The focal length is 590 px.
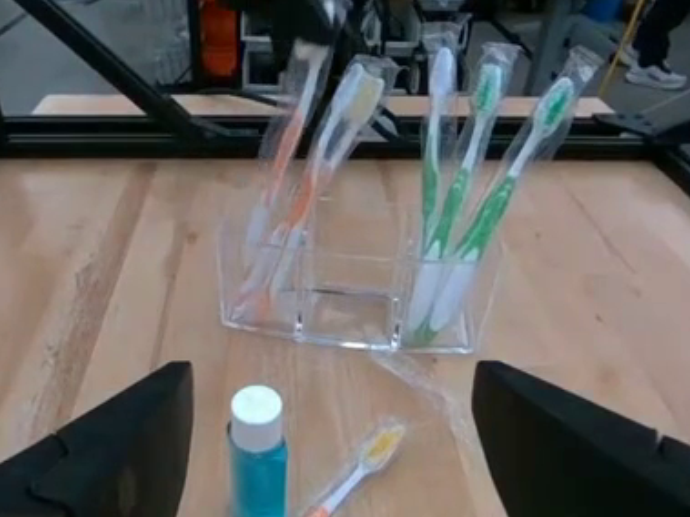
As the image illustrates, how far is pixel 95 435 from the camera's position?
0.07m

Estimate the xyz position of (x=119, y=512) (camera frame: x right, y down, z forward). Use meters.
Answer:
(-0.027, 0.030, 0.066)

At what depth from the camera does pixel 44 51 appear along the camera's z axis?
2961 mm

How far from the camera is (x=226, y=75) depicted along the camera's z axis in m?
2.44

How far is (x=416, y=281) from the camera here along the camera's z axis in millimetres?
391

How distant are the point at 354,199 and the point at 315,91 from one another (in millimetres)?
223

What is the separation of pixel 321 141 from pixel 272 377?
6.02 inches

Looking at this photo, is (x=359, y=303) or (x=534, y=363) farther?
(x=359, y=303)

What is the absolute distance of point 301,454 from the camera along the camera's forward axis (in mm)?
331

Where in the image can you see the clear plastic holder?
(319, 308)

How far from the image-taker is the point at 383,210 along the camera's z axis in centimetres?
55.7

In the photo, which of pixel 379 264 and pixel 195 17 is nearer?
pixel 379 264

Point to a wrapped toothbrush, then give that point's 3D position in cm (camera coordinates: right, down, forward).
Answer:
(301, 108), at (-2.7, -8.9, 35.4)

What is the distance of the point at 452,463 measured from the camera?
33.5 centimetres

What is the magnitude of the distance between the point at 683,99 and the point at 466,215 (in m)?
3.12

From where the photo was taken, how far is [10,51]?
9.696 feet

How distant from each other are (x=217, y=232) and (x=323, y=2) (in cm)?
23.3

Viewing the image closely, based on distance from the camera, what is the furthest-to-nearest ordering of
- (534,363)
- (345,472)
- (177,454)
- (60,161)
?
(60,161) → (534,363) → (345,472) → (177,454)

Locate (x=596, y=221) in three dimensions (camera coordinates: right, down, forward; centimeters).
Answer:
(22.5, -3.3, 56.5)
